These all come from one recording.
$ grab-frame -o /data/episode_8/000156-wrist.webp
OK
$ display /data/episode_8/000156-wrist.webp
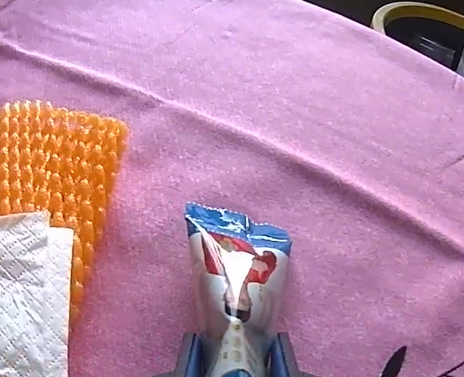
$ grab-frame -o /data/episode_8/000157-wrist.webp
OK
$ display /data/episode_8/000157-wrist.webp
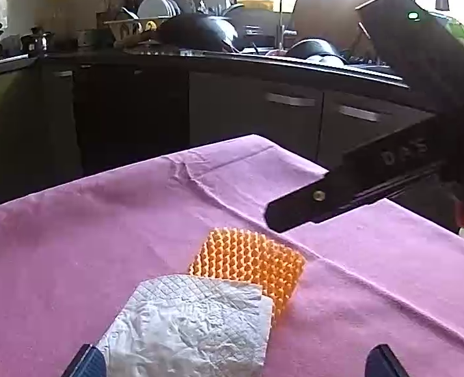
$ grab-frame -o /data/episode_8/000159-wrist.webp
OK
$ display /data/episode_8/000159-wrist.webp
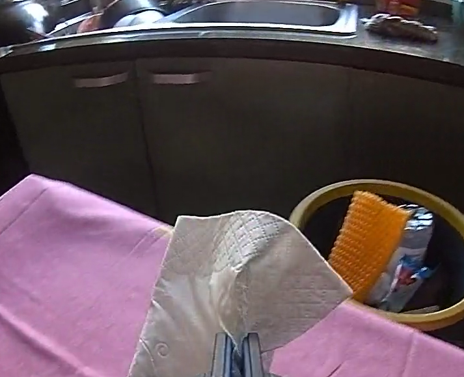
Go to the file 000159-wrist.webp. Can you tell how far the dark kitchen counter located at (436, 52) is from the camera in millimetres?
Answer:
Approximately 606 millimeters.
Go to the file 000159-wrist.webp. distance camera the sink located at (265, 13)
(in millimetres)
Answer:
Approximately 992 millimeters.
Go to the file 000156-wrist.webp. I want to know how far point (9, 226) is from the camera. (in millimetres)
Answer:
Approximately 121 millimeters.
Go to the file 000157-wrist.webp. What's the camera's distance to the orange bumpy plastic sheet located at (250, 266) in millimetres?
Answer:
Approximately 260 millimeters.
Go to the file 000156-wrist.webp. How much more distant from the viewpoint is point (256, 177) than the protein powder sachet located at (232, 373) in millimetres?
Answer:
Approximately 73 millimeters.
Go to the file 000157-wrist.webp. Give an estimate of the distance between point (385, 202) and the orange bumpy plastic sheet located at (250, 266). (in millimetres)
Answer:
Approximately 223 millimeters.
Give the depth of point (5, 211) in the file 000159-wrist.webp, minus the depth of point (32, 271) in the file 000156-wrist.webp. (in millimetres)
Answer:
264 millimeters.
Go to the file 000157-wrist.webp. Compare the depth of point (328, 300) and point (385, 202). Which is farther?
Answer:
Point (385, 202).
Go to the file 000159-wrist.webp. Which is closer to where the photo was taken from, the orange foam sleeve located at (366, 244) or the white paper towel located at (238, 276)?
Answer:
The white paper towel.
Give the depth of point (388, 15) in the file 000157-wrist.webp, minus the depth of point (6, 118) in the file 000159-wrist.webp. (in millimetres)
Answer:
-747 millimeters.
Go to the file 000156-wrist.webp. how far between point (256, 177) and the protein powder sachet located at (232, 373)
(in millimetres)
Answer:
Approximately 90 millimeters.
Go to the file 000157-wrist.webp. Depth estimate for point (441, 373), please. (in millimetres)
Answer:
Approximately 200 millimeters.
